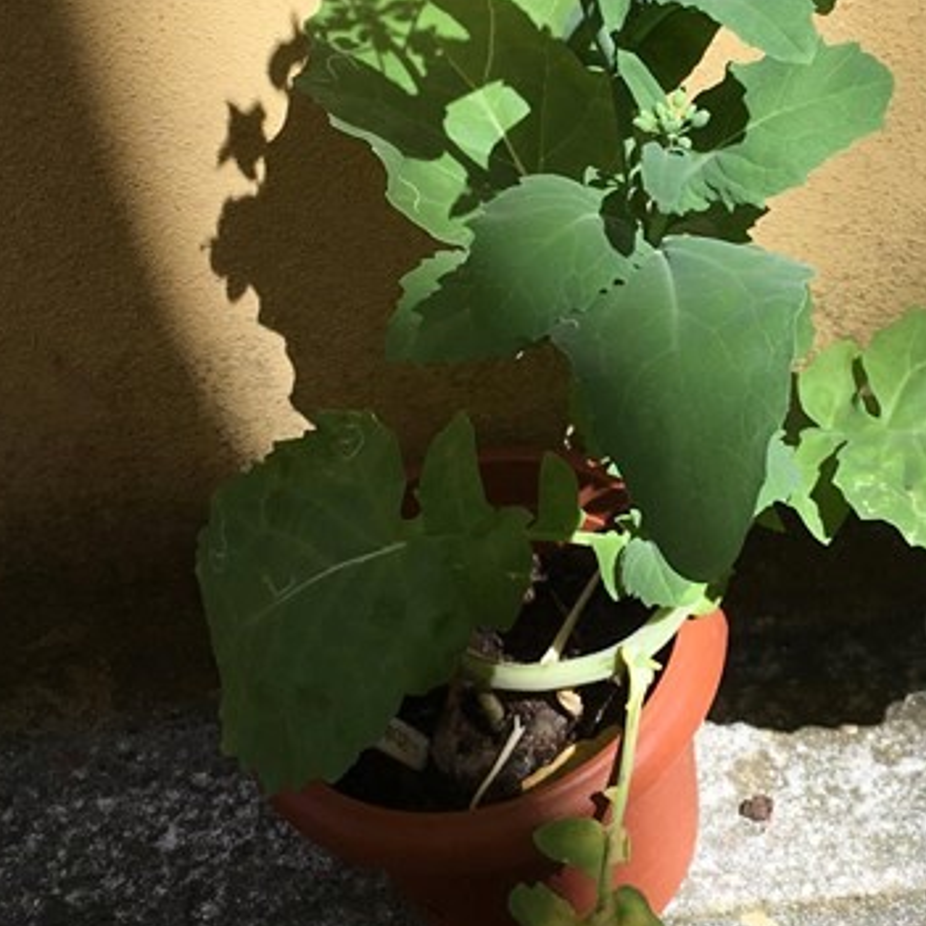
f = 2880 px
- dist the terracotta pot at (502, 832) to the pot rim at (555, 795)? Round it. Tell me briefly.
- Straight line: 2 cm.
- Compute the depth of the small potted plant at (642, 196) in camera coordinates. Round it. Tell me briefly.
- Estimated at 84 cm.
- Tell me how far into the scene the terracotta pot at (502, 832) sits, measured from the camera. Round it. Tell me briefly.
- Maybe 91 cm.
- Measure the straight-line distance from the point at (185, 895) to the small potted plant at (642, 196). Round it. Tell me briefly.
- Estimated: 35 cm.
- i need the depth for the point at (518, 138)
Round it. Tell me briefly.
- 90 cm, roughly.
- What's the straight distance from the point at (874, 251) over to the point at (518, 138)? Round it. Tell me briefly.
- That's roughly 21 cm.
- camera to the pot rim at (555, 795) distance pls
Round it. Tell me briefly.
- Around 91 cm.
